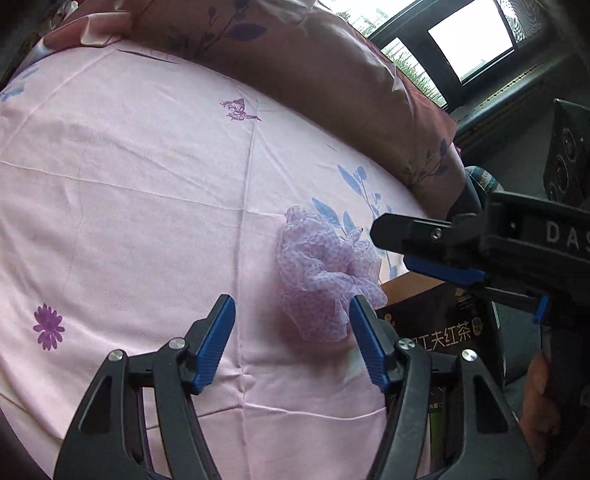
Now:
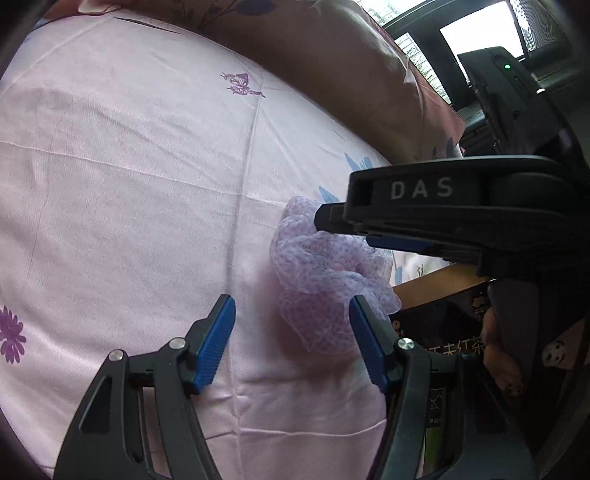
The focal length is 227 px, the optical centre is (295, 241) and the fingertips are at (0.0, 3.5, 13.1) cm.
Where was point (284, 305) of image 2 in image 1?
[284, 299]
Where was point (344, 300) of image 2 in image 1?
[335, 296]
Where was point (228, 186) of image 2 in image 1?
[232, 203]
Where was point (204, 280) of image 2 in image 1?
[217, 278]
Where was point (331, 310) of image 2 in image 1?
[325, 305]
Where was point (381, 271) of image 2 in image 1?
[369, 270]
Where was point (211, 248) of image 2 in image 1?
[221, 254]
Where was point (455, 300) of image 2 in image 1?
[439, 293]
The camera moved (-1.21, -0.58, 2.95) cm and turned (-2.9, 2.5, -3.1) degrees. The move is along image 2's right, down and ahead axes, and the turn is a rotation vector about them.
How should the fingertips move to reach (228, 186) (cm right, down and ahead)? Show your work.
Same point in image 1: (232, 203)
Lens distortion: small
Corrected for the turn = (232, 203) rotated by (2.9, -2.5, 3.1) degrees = (223, 187)
Disparity in x = 223 - 228 = -5 px, too small to triangulate
Depth ≈ 14.7 cm
Right of the camera ≈ -4.6 cm
Down from the camera ≈ -3.7 cm
From the fingertips = (right, down, depth) - fingertips = (-4.6, -3.7, 14.7) - (0.0, 3.5, 13.1) = (-4.6, -7.2, 1.6) cm
Between the fingers? no
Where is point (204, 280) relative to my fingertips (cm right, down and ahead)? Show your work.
Same point in image 1: (217, 278)
Lens distortion: small
Corrected for the turn = (217, 278) rotated by (2.9, -2.5, 3.1) degrees = (205, 262)
Disparity in y = 262 - 280 = -18 px
Pixels from centre = 262 - 241 = 21 px
Depth = (focal length * move down - pixels from centre * move ahead) / disparity = (227 * (-0.58) - 21 * 2.95) / (-18) = (-131.66 - 61.95) / (-18) = -193.61 / (-18) = 10.8 cm
Right of the camera ≈ -4.7 cm
Down from the camera ≈ 2.0 cm
From the fingertips = (right, down, depth) - fingertips = (-4.7, 2.0, 10.8) - (0.0, 3.5, 13.1) = (-4.7, -1.5, -2.3) cm
Between the fingers? no
